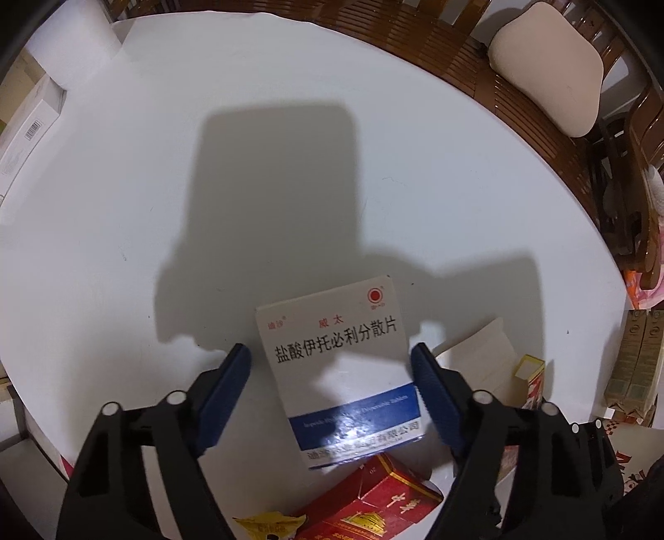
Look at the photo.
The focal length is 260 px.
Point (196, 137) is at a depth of 12.3 cm.
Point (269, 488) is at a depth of 11.4 cm.
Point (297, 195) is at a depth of 12.7 cm.
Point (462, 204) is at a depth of 13.7 cm.
